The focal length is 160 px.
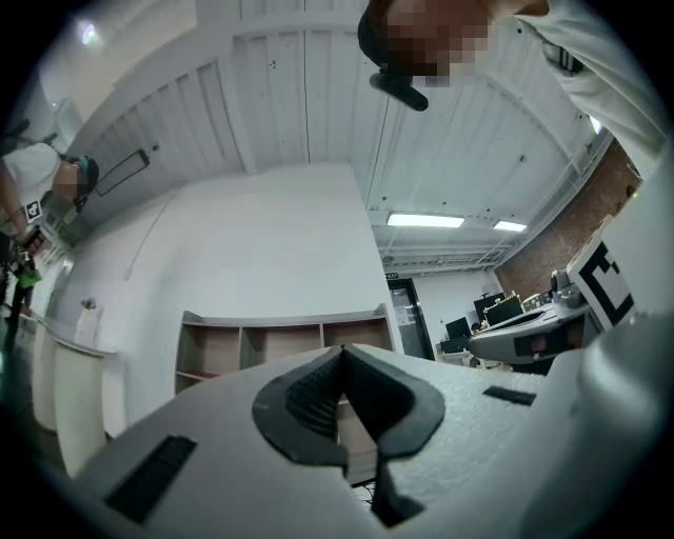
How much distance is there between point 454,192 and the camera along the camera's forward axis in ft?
6.515

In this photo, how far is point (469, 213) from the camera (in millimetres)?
2370

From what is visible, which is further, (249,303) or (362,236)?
(362,236)

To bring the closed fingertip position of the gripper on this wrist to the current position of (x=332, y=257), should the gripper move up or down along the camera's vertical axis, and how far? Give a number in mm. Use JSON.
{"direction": "up", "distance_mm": 113}

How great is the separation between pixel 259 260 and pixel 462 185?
2.792 m

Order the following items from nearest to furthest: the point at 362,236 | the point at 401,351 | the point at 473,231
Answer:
the point at 401,351 → the point at 362,236 → the point at 473,231

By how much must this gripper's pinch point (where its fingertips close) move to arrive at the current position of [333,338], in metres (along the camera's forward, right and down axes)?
(0.548, -0.030, 0.253)

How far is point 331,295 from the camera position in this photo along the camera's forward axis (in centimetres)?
76.5

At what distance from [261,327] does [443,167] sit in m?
2.528

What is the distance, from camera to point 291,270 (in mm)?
822

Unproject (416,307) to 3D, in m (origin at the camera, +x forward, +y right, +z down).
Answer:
(3.621, 1.919, 0.982)

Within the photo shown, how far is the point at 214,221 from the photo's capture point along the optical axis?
3.272 feet

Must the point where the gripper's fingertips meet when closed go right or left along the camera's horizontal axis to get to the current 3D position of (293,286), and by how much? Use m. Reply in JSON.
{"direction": "left", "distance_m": 0.233}

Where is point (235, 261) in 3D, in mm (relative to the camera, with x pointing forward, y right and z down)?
(830, -596, -37)

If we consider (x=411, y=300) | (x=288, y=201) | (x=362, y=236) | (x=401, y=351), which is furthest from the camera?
(x=411, y=300)

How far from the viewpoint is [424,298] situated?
12.194 feet

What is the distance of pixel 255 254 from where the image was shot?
86.1cm

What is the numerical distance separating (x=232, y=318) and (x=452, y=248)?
12.505 ft

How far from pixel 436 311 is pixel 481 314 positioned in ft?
4.056

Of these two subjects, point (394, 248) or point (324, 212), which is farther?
point (394, 248)

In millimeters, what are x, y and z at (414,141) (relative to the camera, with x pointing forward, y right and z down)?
(1395, 845, -1409)

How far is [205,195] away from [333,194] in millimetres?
1233

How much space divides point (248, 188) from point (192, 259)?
773 millimetres

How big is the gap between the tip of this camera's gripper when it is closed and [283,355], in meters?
0.639

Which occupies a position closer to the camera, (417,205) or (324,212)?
(324,212)

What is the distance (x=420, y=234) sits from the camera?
2.765 meters

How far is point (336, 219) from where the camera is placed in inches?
41.02
